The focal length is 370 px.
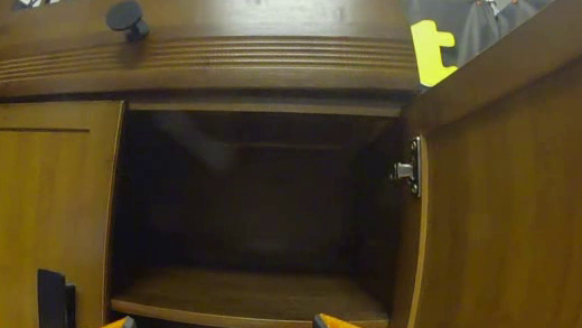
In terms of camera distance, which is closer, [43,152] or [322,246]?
[43,152]

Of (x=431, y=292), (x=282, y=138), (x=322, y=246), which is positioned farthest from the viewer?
(x=322, y=246)

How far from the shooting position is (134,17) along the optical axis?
0.937 ft

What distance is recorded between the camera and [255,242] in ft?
1.99

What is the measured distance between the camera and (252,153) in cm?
63.1

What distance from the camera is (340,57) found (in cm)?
31.2

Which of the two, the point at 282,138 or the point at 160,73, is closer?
the point at 160,73

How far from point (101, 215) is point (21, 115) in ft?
0.53

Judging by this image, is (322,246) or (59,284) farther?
(322,246)

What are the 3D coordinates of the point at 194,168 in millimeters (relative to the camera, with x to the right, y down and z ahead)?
(-173, 9, 627)

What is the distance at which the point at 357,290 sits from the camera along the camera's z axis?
0.42 meters

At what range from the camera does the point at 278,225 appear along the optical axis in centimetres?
61.2

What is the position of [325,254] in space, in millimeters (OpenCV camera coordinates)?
(63, 177, 604)

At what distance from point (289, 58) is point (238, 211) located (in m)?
0.38

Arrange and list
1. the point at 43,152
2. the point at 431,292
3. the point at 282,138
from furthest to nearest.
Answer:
the point at 282,138 > the point at 43,152 > the point at 431,292

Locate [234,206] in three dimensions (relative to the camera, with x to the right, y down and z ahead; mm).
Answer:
(-98, 85, 617)

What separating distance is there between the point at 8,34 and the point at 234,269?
510 mm

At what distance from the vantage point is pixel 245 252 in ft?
1.99

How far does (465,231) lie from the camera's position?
0.21 meters

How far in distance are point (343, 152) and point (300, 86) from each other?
335 mm

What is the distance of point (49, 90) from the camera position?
303 mm

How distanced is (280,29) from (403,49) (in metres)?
0.12

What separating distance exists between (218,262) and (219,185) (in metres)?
0.16
